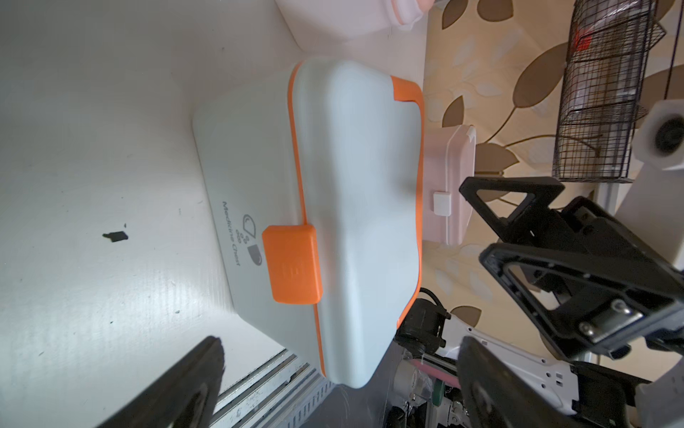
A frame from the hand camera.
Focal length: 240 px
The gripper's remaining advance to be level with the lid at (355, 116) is 0.08 m.
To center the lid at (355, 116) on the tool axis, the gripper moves 0.01 m to the right and 0.07 m up.
